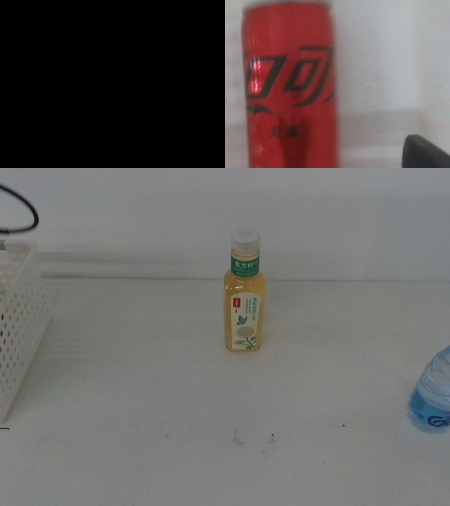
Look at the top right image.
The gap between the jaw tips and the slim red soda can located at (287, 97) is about 0.058 m.
